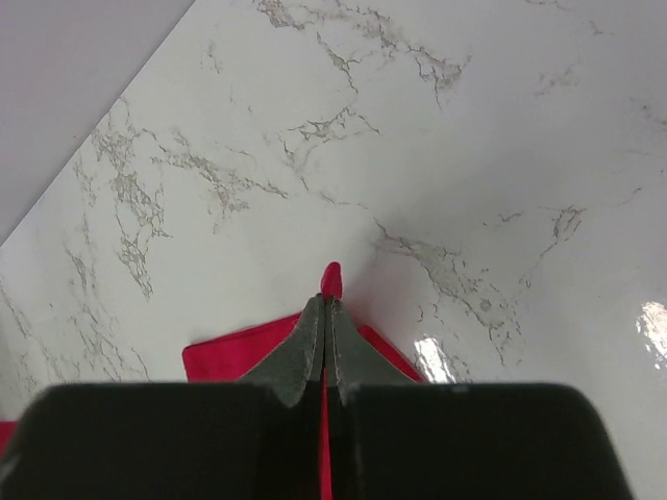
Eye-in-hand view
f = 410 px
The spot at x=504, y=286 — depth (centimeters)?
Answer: 15.8cm from the camera.
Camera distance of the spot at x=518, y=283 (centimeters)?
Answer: It's about 15.5cm away.
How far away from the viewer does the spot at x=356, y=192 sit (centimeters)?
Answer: Somewhere near 19.0cm.
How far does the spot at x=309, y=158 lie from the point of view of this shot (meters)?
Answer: It's about 0.202m away.
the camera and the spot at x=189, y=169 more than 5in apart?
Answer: yes
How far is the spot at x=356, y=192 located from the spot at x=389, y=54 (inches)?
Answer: Estimated: 2.4in.
